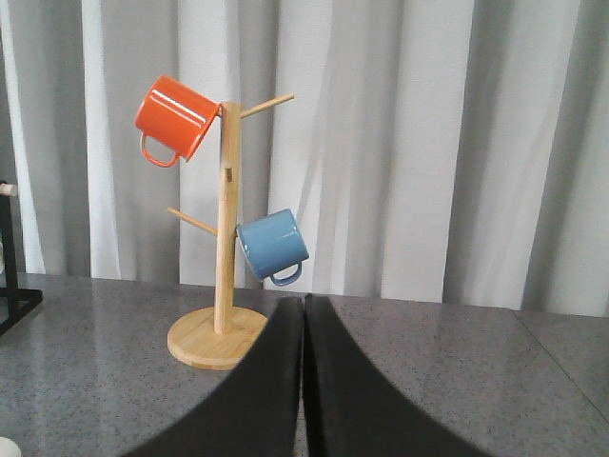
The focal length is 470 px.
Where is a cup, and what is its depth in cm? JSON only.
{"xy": [176, 114], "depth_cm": 48.9}
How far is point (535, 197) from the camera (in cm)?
67.1
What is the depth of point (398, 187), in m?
0.68
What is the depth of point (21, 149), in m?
0.66
